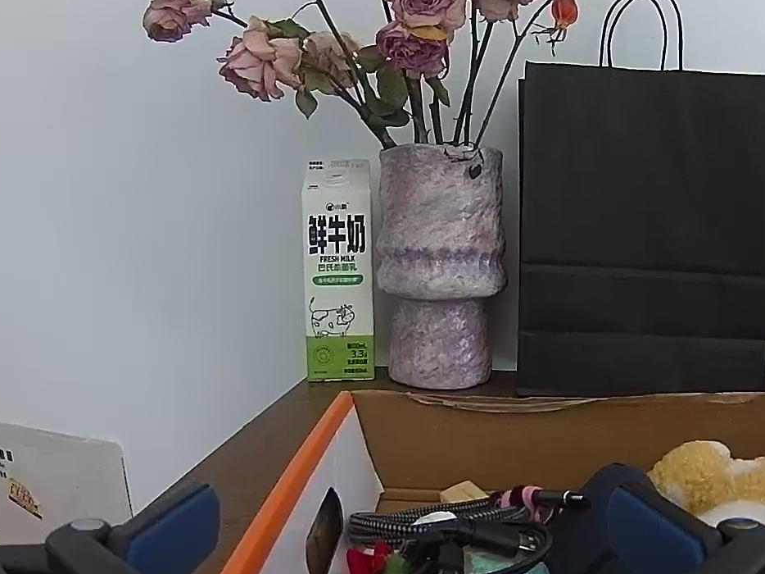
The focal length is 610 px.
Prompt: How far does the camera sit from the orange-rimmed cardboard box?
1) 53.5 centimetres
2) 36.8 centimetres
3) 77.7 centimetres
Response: 2

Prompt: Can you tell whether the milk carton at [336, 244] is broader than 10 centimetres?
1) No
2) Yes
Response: 1

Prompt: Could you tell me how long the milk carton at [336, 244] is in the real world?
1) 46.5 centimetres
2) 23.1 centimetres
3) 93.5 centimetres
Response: 2

